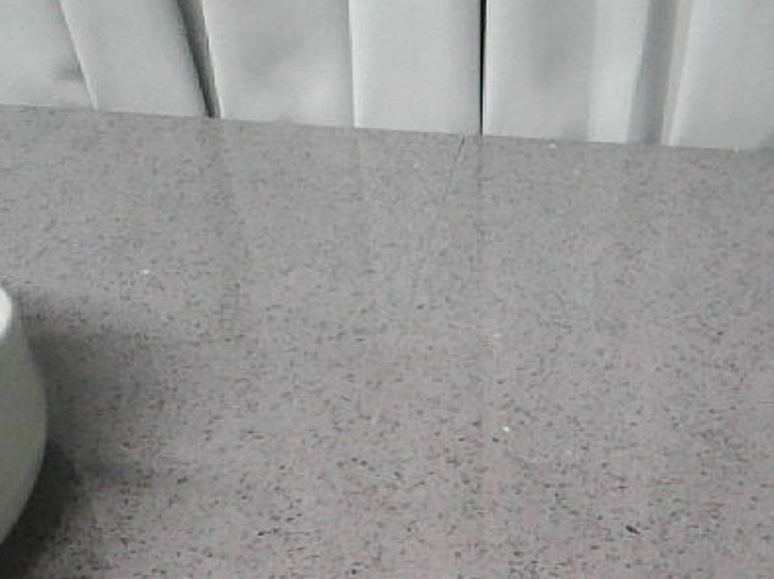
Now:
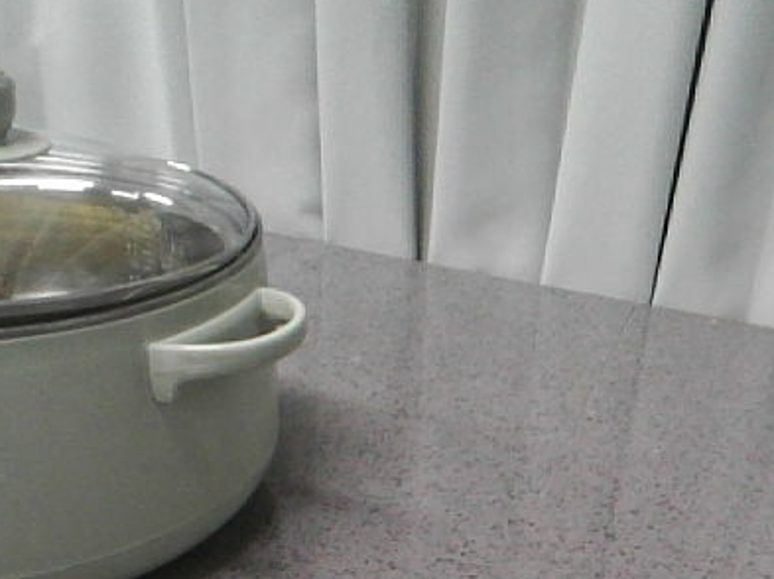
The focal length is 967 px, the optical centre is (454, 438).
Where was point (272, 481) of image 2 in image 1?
[57, 465]
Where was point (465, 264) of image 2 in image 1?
[265, 114]
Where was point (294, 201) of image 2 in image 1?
[47, 65]
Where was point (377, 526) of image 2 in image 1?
[187, 502]
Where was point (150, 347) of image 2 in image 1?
out of view
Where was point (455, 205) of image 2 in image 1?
[238, 45]
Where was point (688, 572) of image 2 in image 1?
[538, 490]
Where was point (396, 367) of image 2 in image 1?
[196, 274]
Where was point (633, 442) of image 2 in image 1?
[471, 327]
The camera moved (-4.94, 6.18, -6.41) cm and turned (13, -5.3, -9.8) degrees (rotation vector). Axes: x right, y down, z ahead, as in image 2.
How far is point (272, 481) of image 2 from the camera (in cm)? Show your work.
Match in image 1: (57, 465)
Lens distortion: small
Without the rotation = (57, 465) rotated by (-13, 5.3, 9.8) degrees = (132, 623)
Disparity in y = 623 - 481 = 142 px
Pixels from centre = 623 - 438 = 185 px
Depth = (focal length × move down - pixels from centre × move ahead) / disparity = (967 × 6.18 - 185 × (-6.41)) / 142 = (5976.06 - (-1185.85)) / 142 = 7161.91 / 142 = 50.4 cm
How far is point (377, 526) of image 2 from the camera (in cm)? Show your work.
Match in image 1: (187, 502)
Lens distortion: small
Without the rotation = (187, 502) rotated by (-13, 5.3, 9.8) degrees = (247, 684)
Disparity in y = 684 - 526 = 158 px
Pixels from centre = 684 - 438 = 246 px
Depth = (focal length × move down - pixels from centre × move ahead) / disparity = (967 × 6.18 - 246 × (-6.41)) / 158 = (5976.06 - (-1576.86)) / 158 = 7552.92 / 158 = 47.8 cm
